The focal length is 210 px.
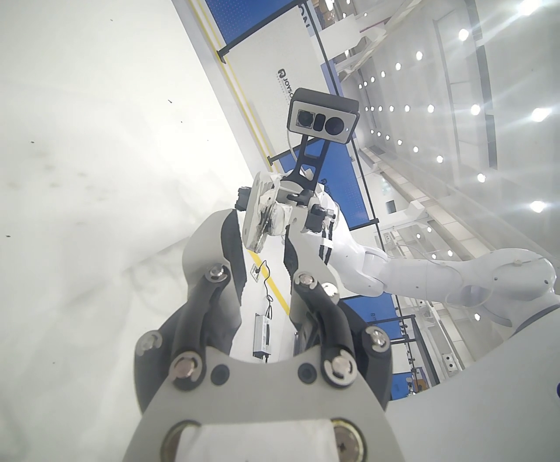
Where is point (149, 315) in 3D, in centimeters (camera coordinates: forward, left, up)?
(23.5, 14.1, -9.7)

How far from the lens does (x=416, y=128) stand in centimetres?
606.9

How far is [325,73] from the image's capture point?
7.873 feet

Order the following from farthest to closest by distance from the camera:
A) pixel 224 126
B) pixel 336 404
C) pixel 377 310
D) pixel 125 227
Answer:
pixel 377 310 > pixel 224 126 > pixel 125 227 > pixel 336 404

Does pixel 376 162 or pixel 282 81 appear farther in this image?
pixel 376 162

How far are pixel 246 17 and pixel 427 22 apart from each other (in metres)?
5.111

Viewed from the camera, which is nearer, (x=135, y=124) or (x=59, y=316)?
(x=59, y=316)

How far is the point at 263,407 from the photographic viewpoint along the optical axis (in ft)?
0.202

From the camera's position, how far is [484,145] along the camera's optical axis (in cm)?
429.4

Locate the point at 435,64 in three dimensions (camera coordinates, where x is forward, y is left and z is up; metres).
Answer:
(4.642, -3.956, 4.025)

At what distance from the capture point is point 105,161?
0.759 ft

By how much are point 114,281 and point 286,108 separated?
295.4cm

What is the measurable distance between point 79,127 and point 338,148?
3004 mm

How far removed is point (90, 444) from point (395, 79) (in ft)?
28.026

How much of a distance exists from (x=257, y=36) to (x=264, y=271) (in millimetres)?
2636

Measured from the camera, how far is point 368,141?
7667 millimetres

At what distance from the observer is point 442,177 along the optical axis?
5.857 m

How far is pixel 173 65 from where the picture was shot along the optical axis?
0.408 m

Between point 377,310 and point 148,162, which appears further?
point 377,310

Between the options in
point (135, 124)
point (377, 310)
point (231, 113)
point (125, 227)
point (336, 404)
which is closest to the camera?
point (336, 404)

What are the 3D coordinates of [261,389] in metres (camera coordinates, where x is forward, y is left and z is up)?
(0.065, 0.003, -0.050)

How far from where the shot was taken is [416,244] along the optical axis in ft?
20.610

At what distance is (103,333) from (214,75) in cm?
279.6
